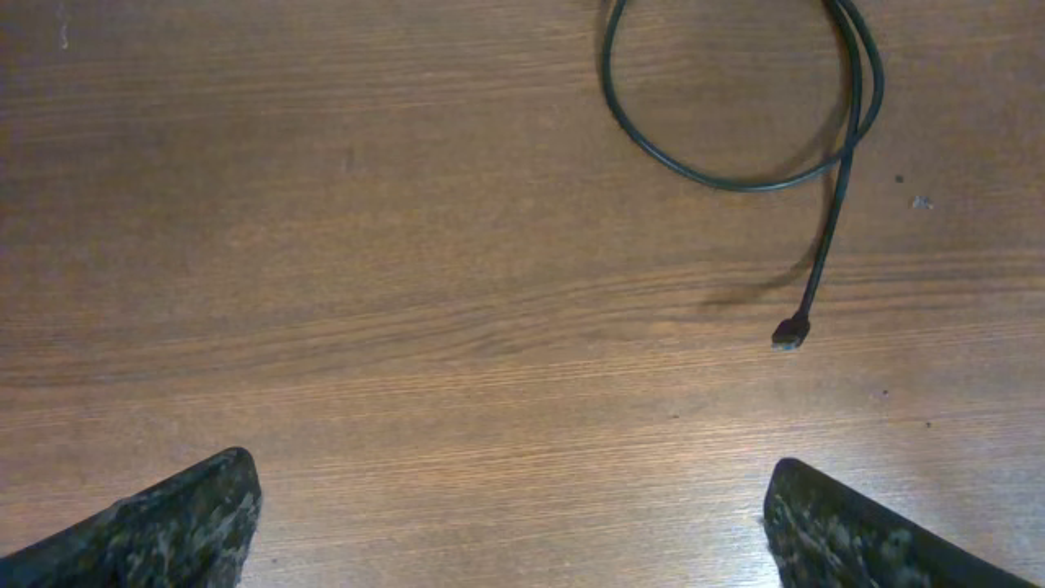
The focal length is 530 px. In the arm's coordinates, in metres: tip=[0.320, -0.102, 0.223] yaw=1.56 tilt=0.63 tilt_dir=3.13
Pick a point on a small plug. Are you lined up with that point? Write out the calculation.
Small plug: pixel (792, 329)
Going straight down, the gripper lands at: (519, 416)
Offset right in the image ~ 0.171 m
Offset up in the image ~ 0.056 m
Image right, in the arm's axes = (cos(yaw), sin(yaw)) = (cos(1.56), sin(1.56)) = (0.011, 1.000)
Image up, in the arm's axes = (-sin(yaw), cos(yaw)) = (-1.000, 0.011)
Move = offset right * image right + offset up * image up = 0.171 * (0.011, 1.000) + 0.056 * (-1.000, 0.011) = (-0.054, 0.172) m
Target = tip + move = (0.320, -0.102) + (-0.054, 0.172) = (0.266, 0.070) m
Distance to move = sqrt((-0.054)**2 + 0.172**2) = 0.180 m
Lined up (within 0.02 m)? 0.180 >= 0.02, so no
